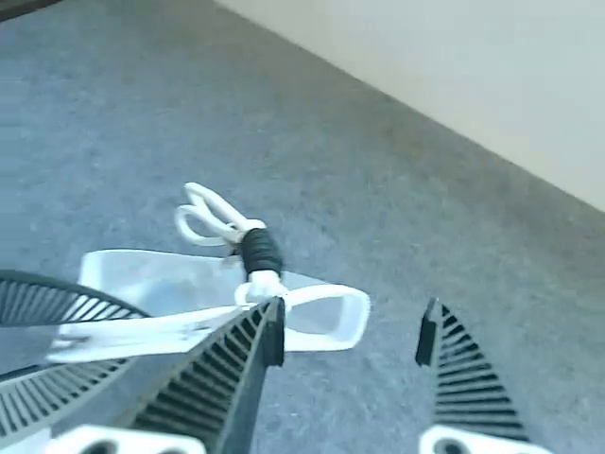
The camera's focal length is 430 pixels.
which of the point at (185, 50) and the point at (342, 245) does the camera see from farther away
The point at (185, 50).
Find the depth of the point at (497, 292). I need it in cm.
About 39.3 centimeters.
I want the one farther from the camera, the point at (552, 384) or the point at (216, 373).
The point at (552, 384).
